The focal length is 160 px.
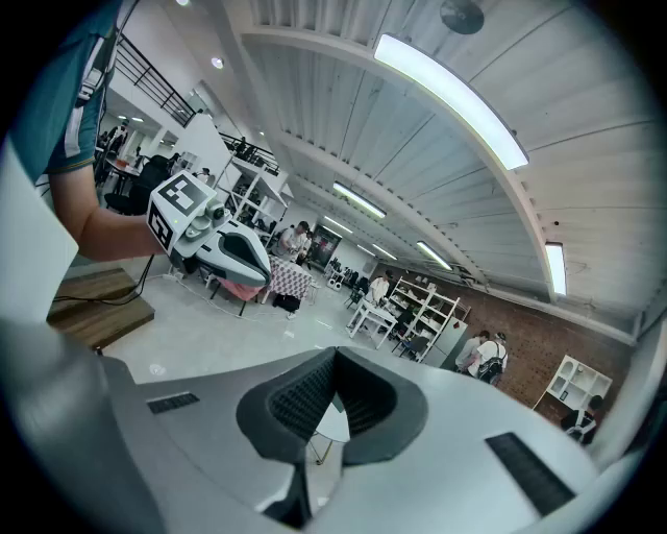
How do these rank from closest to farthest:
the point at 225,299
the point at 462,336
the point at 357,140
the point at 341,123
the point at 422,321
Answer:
the point at 341,123, the point at 357,140, the point at 225,299, the point at 462,336, the point at 422,321

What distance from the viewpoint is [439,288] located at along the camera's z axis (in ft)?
17.556

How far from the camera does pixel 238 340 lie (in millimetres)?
1937

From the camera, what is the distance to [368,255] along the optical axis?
7073 mm

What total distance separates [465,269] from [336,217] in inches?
209.15

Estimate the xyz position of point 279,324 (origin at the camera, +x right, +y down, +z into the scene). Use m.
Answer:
(-1.072, 1.097, 2.884)

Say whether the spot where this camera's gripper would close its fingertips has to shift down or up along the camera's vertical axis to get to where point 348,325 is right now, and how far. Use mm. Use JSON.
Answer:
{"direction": "down", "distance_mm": 1623}

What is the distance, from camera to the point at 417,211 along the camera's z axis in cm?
339.9

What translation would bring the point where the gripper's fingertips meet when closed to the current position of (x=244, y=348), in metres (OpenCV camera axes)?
(-1.243, 1.056, 1.760)

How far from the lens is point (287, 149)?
3.550 metres

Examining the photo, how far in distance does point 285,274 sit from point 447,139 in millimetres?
3554

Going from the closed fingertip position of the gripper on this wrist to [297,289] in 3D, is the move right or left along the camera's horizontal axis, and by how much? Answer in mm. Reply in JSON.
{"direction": "left", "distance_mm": 886}

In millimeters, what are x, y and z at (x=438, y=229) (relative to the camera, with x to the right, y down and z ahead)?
(2653, -994, 3562)

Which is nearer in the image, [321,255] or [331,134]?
[331,134]

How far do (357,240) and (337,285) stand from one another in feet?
7.327

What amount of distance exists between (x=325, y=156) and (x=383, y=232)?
12.308 ft

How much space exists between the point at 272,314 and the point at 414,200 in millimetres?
3905

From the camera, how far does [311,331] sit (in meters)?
3.286

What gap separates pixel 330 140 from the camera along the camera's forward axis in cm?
258.9

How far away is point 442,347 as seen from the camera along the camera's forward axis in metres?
3.746

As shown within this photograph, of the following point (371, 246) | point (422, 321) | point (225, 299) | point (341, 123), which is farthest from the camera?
point (371, 246)

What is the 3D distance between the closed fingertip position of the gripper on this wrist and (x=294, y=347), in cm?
278.3

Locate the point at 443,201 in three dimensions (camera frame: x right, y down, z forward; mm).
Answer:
(2063, -1271, 2515)

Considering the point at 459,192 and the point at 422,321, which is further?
the point at 422,321

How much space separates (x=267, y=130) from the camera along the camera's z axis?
2824 millimetres

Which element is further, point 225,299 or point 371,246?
point 371,246

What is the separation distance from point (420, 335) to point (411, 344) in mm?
1361
